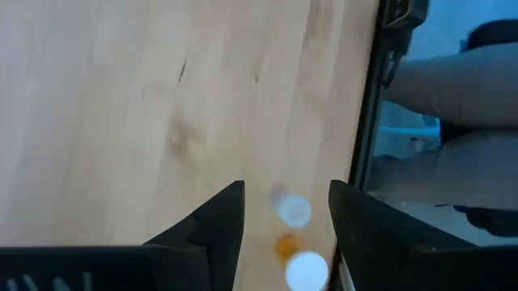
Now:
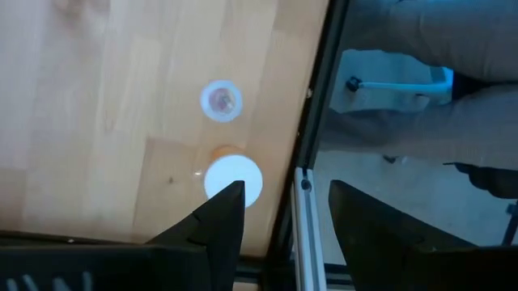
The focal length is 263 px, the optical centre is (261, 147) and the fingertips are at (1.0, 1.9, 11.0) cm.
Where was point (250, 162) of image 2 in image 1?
[317, 256]
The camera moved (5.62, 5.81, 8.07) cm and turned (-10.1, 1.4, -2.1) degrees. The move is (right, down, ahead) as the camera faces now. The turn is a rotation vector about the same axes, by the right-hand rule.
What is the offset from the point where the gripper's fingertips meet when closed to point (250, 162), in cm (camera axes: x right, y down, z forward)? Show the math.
In image 1: (317, 256)
Lens distortion: small
With the camera's turn undone = (317, 256) rotated by (10.1, -1.4, 2.1) degrees = (304, 206)
Parallax in x = 304 - 250 = 54 px
Pixels from centre = 304 - 261 = 43 px
Depth = (focal length · move right - pixels from centre · move ahead) / parallax = (263 · 5.62 - 43 · 8.07) / 54 = (1478.06 - 347.01) / 54 = 1131.05 / 54 = 20.9 cm
Right of the camera = (x - centre x) · depth / focal length = (250 - 261) · 20.9 / 263 = -0.9 cm
Down from the camera = (y - centre y) · depth / focal length = (162 - 147) · 20.9 / 263 = 1.2 cm
From the fingertips = (right, down, depth) - fingertips = (-0.9, 1.2, 20.9) - (1.0, 1.9, 11.0) = (-1.9, -0.7, 9.9) cm
Between the fingers? no
